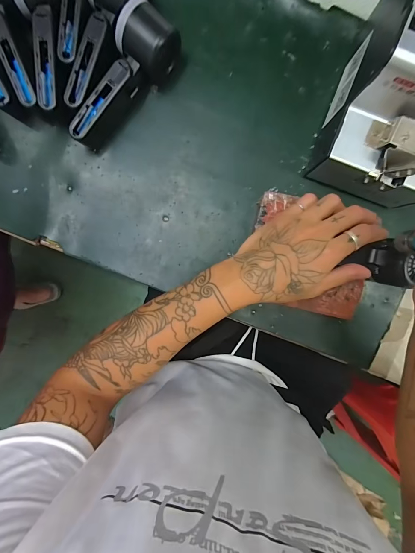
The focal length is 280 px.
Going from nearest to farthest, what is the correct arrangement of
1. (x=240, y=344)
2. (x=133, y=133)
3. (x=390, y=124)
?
(x=390, y=124)
(x=133, y=133)
(x=240, y=344)

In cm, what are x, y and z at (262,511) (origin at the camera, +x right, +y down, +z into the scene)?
(4.5, 19.5, 22.6)

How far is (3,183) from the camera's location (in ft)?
1.24

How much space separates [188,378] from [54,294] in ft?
2.98

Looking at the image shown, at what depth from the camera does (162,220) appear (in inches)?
15.02

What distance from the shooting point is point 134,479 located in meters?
0.23

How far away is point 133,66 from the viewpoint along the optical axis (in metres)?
0.33

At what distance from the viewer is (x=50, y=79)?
331mm

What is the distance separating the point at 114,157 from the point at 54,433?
1.068 feet

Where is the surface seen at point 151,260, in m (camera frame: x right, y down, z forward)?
(-0.078, -0.022, 0.388)

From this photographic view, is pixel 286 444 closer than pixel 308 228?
No

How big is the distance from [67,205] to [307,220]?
31.0 centimetres

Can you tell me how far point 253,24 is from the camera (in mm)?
349

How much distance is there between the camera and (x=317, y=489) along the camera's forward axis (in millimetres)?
271

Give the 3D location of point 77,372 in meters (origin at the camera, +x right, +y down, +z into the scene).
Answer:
(-0.150, 0.111, 0.322)

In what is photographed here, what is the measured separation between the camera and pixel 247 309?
0.38 m

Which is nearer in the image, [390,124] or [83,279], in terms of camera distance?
[390,124]

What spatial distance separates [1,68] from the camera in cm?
33.0

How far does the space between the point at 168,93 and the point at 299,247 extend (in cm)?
26.9

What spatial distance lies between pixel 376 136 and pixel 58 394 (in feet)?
1.41

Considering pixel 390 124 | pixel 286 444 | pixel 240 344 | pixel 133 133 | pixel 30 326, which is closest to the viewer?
pixel 390 124

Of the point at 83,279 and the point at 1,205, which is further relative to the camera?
the point at 83,279

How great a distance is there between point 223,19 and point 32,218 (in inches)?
14.07
